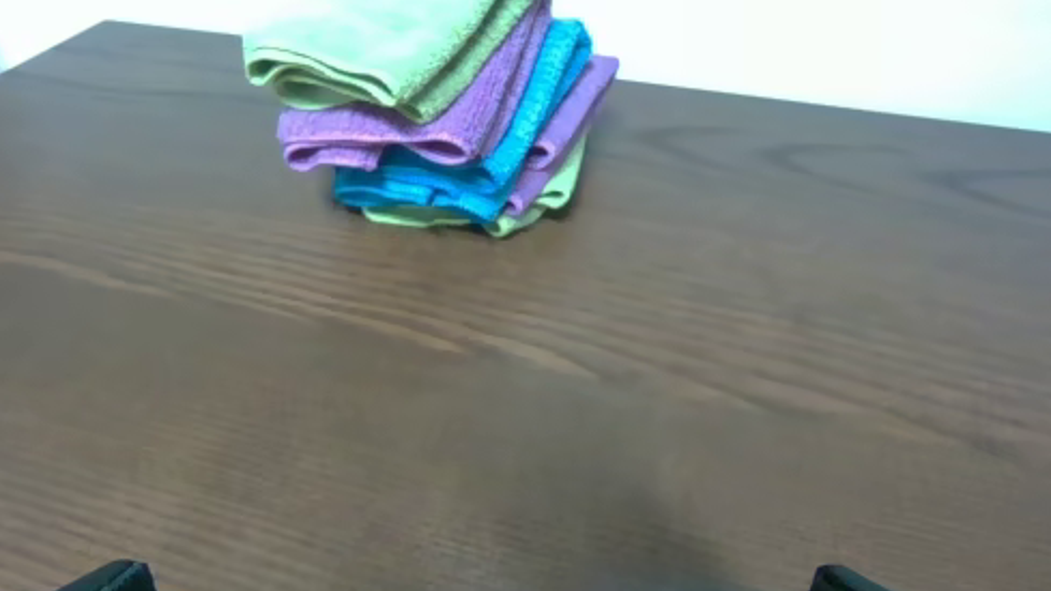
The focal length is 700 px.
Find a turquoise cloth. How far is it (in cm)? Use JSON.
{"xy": [465, 190], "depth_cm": 36.9}
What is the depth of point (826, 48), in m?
0.549
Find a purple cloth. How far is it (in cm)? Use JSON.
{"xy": [342, 136], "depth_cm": 34.8}
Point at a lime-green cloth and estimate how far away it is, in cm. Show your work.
Position in the image: (390, 37)
Opposite edges: (243, 44), (499, 44)
Span in pixels = 499 - 243 = 256 px
Physical span ≈ 12.3 cm
Distance from the camera = focal length * physical span / span in pixels = 700 * 12.3 / 256 = 33.6 cm
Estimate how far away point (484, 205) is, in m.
0.375
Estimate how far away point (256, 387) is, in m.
0.315
